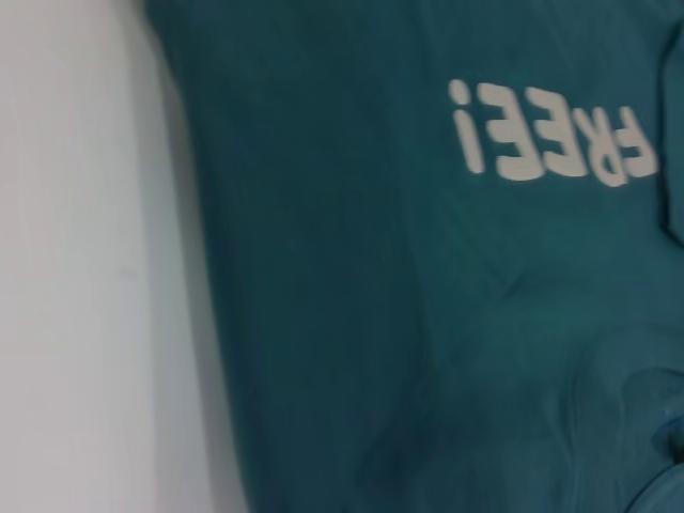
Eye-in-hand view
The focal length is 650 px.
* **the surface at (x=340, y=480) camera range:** 21.6 centimetres
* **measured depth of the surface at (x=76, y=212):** 20.6 centimetres
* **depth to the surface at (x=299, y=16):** 27.9 centimetres
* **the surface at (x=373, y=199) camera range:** 26.7 centimetres
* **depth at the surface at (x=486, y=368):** 27.3 centimetres
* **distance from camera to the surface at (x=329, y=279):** 24.0 centimetres
